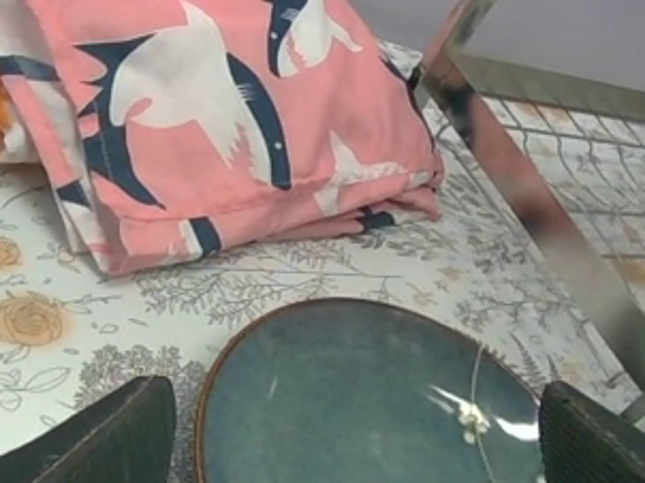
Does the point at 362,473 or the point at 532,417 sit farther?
the point at 532,417

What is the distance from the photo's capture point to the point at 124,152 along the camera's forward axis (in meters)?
0.411

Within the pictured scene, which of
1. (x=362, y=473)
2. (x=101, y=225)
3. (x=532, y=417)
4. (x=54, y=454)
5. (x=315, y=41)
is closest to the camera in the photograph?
(x=54, y=454)

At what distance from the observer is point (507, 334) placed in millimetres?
504

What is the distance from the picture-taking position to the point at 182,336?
39.0 cm

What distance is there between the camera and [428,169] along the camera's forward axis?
532mm

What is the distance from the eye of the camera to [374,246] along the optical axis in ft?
1.663

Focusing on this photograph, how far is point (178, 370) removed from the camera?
14.71 inches

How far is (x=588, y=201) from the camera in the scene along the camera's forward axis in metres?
0.685

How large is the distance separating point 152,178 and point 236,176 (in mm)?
44

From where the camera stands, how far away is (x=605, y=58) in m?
0.833

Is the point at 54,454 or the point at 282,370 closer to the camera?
the point at 54,454

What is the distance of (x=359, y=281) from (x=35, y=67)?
0.660 feet

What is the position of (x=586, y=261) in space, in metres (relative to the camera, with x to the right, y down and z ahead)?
(0.149, 0.012, 0.467)

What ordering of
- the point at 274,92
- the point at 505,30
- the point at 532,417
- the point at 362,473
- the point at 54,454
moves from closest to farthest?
1. the point at 54,454
2. the point at 362,473
3. the point at 532,417
4. the point at 274,92
5. the point at 505,30

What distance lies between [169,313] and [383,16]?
44.2 cm

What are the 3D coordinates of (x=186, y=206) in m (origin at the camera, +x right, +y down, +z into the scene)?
(-0.066, -0.017, 0.418)

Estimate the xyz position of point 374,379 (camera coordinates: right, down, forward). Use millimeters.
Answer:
(26, 68, 412)

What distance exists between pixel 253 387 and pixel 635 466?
27.8 cm

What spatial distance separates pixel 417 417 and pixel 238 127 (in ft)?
0.571

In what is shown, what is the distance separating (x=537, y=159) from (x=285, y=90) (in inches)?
12.14

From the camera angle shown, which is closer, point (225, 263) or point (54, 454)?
point (54, 454)

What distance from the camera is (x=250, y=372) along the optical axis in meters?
0.366
